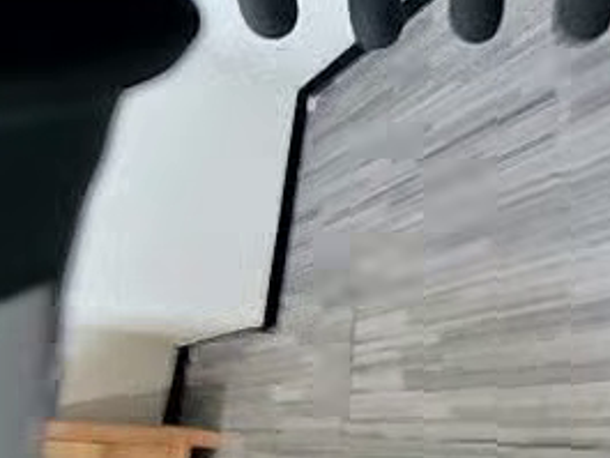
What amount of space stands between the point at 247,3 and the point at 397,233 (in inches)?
44.02

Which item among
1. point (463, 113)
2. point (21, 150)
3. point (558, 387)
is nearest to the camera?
point (21, 150)

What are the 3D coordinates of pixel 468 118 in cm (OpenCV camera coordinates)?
(26.8, -18.1, 115.6)

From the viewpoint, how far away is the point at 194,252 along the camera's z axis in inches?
61.91

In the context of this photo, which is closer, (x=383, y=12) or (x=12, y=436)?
(x=12, y=436)

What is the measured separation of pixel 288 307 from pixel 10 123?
4.846 ft

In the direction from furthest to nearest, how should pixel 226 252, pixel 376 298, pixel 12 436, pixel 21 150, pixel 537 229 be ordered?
pixel 226 252
pixel 376 298
pixel 537 229
pixel 12 436
pixel 21 150

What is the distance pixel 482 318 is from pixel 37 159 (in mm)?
979

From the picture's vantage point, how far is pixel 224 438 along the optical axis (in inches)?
65.53

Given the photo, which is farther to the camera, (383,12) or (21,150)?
(383,12)

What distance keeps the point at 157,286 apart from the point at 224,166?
0.299 metres

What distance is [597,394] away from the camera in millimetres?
821

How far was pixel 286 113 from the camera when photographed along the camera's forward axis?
1.743 m

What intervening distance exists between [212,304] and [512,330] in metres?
0.764

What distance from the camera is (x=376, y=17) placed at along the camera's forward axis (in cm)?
18.0

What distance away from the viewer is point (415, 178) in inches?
49.33

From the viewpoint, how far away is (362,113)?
1.482 meters

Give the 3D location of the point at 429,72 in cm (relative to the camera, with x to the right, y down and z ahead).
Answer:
(22.8, -28.8, 129.6)

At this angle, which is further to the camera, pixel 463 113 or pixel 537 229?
pixel 463 113

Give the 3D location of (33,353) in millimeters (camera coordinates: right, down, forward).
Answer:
(-39, 18, 113)

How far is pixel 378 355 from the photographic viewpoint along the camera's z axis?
1221 millimetres

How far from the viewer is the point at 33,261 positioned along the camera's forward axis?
10.1 centimetres
